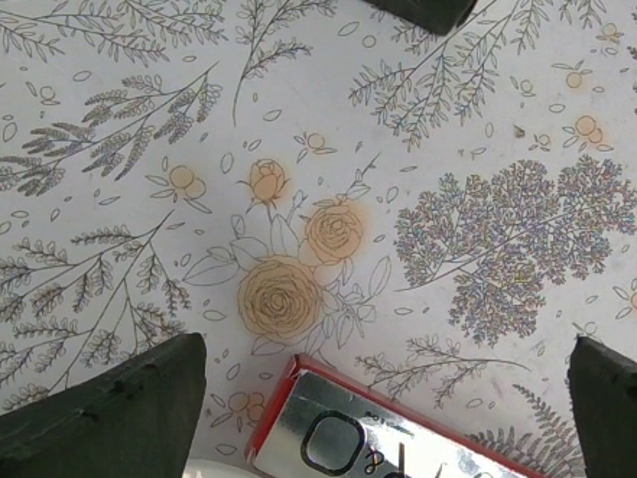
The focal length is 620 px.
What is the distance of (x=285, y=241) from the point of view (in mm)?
299

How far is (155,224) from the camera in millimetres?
295

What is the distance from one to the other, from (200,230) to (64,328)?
0.243ft

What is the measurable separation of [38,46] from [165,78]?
5.5 cm

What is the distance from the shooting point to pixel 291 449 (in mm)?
254

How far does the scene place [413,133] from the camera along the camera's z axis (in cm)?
30.5

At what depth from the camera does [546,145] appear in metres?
0.309

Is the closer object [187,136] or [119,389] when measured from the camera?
[119,389]

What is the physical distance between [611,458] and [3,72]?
28.8 cm

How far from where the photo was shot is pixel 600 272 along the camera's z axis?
0.309 meters

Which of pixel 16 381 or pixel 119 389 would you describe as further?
pixel 16 381

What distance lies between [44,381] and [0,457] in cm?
22.8

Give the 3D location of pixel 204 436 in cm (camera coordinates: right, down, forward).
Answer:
(-5.2, 9.3, 29.3)

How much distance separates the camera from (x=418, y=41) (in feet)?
1.006

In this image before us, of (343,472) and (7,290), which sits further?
(7,290)

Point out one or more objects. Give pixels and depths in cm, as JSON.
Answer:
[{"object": "floral table", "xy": [499, 207], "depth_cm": 30.7}]

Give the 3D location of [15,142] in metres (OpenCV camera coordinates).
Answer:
(-0.132, -0.042, 0.292)

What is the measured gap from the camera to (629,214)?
31.2 cm
